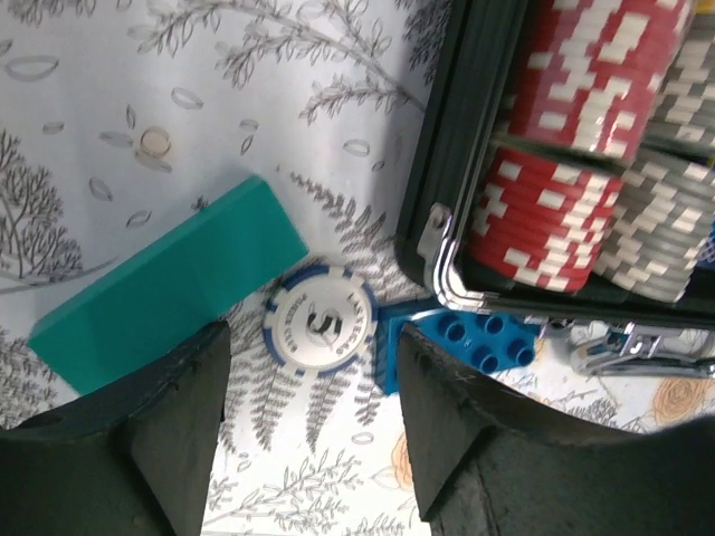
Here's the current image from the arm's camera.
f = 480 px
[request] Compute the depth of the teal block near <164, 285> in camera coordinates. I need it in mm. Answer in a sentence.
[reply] Measured from the camera, the teal block near <164, 285> is 127 mm away.
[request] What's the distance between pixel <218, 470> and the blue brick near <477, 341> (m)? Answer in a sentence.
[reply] Measured in 3D, the distance from pixel <218, 470> to the blue brick near <477, 341> is 0.104 m.
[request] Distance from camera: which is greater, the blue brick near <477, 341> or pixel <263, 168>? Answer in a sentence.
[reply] Checking the blue brick near <477, 341> against pixel <263, 168>, the farther from the camera turns out to be the blue brick near <477, 341>.
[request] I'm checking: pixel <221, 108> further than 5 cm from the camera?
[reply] Yes
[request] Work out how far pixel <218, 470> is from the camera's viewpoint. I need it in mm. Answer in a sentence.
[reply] The distance between the lens and pixel <218, 470> is 164 mm.
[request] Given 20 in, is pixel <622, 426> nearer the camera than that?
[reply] Yes
